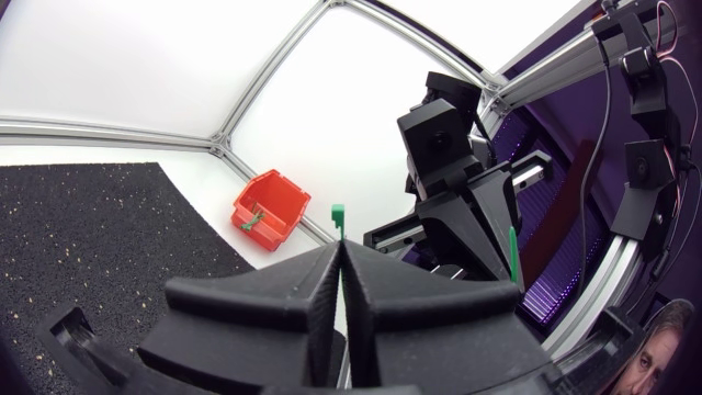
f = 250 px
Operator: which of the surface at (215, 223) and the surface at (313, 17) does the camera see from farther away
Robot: Farther: the surface at (313, 17)
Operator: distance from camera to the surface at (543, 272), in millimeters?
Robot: About 1782 mm.
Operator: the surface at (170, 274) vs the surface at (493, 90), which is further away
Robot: The surface at (493, 90), I'd say.
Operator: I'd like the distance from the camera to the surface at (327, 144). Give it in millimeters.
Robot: Somewhere near 828 mm.
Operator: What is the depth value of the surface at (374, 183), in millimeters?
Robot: Estimated at 812 mm.
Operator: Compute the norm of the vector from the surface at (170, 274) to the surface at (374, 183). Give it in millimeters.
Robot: Approximately 651 mm.
